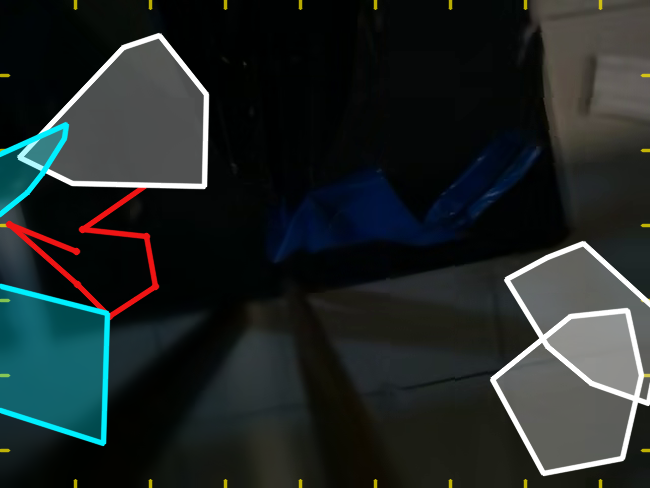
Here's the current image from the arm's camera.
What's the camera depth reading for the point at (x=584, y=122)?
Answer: 0.696 m.
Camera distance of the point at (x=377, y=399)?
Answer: 0.712 m.
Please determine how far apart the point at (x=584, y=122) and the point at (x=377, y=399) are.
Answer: 0.588 m.
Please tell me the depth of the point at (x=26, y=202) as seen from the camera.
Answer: 0.687 m.
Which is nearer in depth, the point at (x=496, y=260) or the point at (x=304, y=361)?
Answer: The point at (x=304, y=361).
